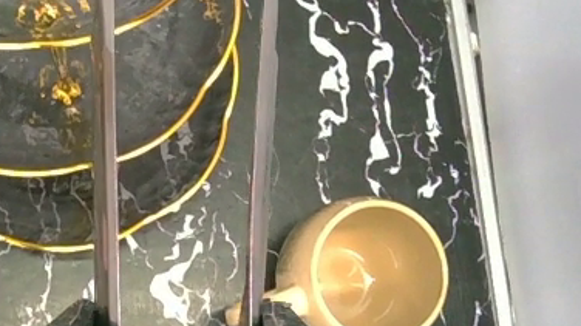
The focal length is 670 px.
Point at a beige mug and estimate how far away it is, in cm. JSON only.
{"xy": [363, 260], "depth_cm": 46.5}
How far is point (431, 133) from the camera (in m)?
0.509
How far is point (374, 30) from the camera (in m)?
0.516
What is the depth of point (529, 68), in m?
0.501
